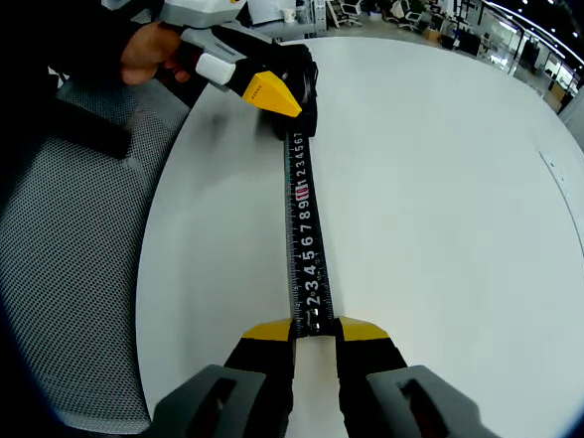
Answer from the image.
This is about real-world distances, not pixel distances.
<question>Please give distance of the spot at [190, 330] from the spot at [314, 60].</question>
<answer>0.427m</answer>
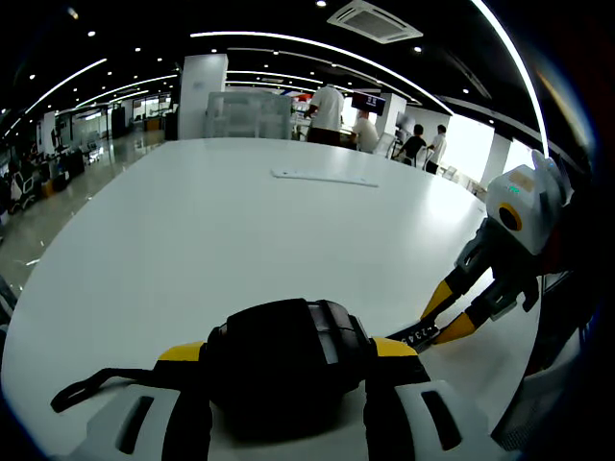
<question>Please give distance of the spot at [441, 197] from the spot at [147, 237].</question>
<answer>0.877m</answer>
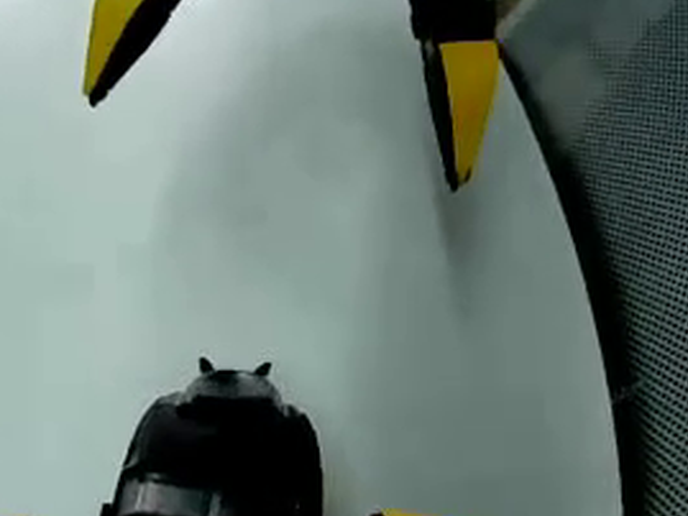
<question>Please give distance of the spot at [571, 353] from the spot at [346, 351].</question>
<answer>0.104m</answer>
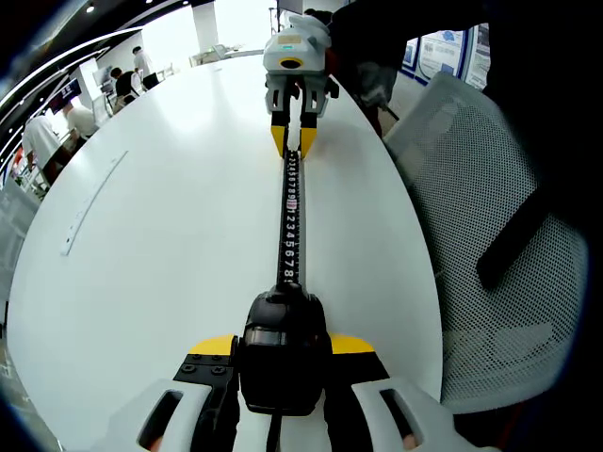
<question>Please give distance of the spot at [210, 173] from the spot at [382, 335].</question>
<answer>0.298m</answer>
